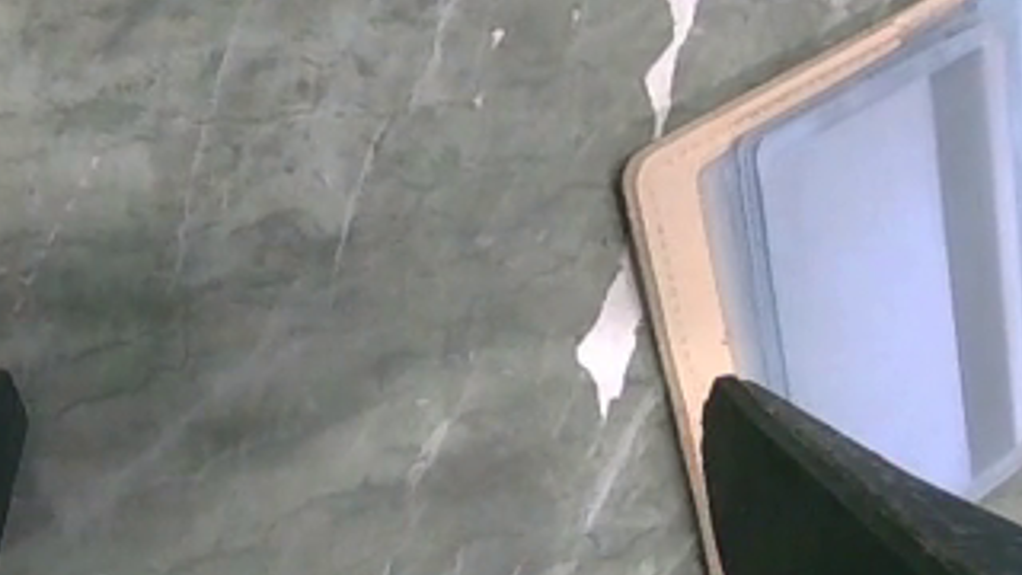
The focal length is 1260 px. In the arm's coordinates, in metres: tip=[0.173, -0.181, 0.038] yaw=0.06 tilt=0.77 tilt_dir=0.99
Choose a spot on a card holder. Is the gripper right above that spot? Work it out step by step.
Card holder: pixel (953, 231)
Where the gripper would land: (306, 334)
Gap right in the image ≈ 0.117 m
Gap up in the image ≈ 0.002 m
Image right, in the arm's axes = (cos(yaw), sin(yaw)) = (cos(0.06), sin(0.06)) = (0.998, 0.060)
Image up, in the arm's axes = (-sin(yaw), cos(yaw)) = (-0.060, 0.998)
Move = gap right × image right + gap up × image up = 0.117 × (0.998, 0.060) + 0.002 × (-0.060, 0.998) = (0.117, 0.009) m
Goal = tip + move = (0.173, -0.181) + (0.117, 0.009) = (0.290, -0.172) m
Length of the move = √(0.117² + 0.009²) = 0.117 m
Lined up (within 0.02 m)? 0.117 ≥ 0.02, so no
